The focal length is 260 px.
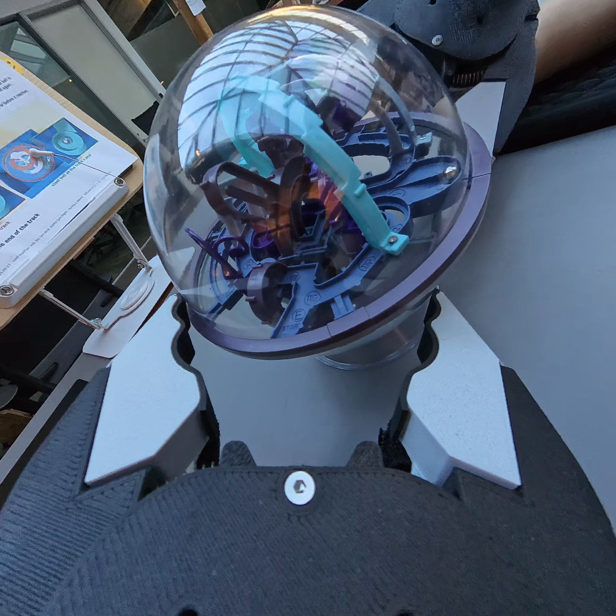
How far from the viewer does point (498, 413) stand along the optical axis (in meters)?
0.067

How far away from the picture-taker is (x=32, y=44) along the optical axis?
10.180ft

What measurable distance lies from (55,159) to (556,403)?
1.793 ft

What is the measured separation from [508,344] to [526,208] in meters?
0.109

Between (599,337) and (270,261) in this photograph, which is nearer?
(270,261)

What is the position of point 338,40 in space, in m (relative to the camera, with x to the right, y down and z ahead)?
(0.012, -0.104, 0.100)

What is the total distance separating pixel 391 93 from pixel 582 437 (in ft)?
0.527

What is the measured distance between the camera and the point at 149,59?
4.160 metres

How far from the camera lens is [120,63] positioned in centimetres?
380.7

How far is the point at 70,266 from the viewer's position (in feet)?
3.339

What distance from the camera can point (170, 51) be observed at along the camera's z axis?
4420 mm

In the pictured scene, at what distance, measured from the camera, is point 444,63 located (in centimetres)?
15.3

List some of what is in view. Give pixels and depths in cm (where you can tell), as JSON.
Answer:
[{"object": "small steel ball", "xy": [448, 173], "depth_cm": 9.7}, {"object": "grey table", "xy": [550, 283], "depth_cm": 14.8}, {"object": "maze ball", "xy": [300, 173], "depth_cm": 9.7}, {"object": "wooden stand", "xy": [59, 269]}, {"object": "clear ring stand", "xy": [366, 353]}]

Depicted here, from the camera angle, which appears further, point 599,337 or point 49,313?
point 49,313

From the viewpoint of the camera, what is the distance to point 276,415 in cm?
18.9

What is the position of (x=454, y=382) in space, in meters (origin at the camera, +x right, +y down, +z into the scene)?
(0.043, 0.022, 0.076)

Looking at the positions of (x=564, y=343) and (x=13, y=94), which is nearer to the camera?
(x=564, y=343)
